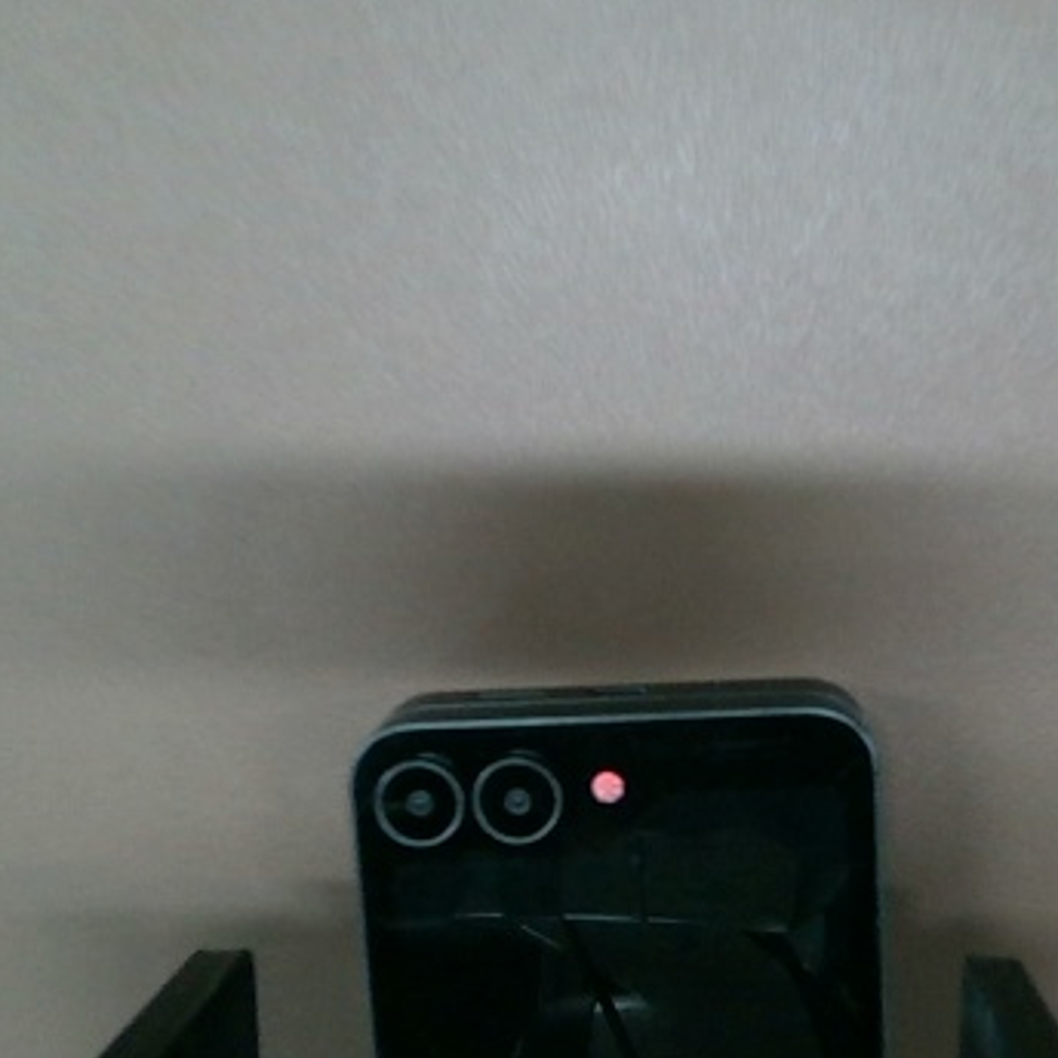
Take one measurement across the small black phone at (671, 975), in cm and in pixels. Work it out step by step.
Physical span ≈ 6.2 cm
Opposite edges: (370, 987), (880, 967)
Span in pixels = √((880 − 370)² + (987 − 967)²) = 510 px
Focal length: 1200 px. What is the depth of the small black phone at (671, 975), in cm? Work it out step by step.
Distance from the camera = focal length × physical span ÷ span in pixels = 1200 × 6.2 ÷ 510 = 14.6 cm
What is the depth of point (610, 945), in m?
0.14
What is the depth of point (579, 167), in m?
0.16
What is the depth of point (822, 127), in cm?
15.7
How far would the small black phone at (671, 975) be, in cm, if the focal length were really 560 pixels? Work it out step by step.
Distance from the camera = focal length × physical span ÷ span in pixels = 560 × 6.2 ÷ 510 = 6.8 cm
